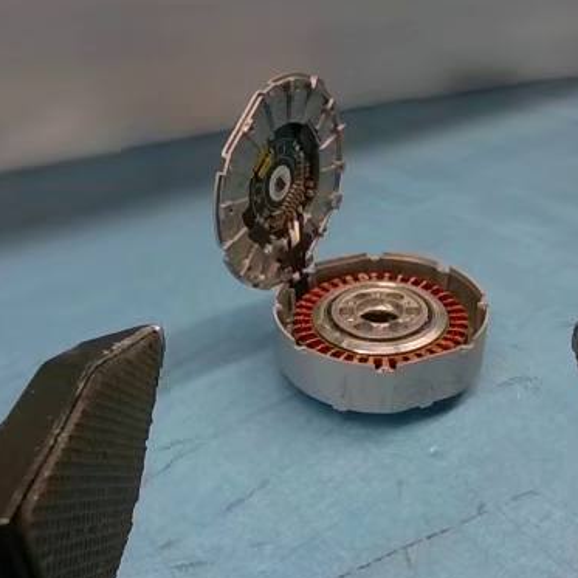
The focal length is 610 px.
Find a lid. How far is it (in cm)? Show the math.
Pixel: (276, 200)
Edges: (266, 286), (292, 74)
Size in pixels = sqrt((292 - 266)**2 + (286 - 74)**2) = 214 px
Actual size ~ 9.1 cm
Distance = focal length * actual size / size in pixels = 610 * 9.1 / 214 = 25.9 cm
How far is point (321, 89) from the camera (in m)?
0.263
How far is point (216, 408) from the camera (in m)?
0.262
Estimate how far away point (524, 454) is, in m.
0.234
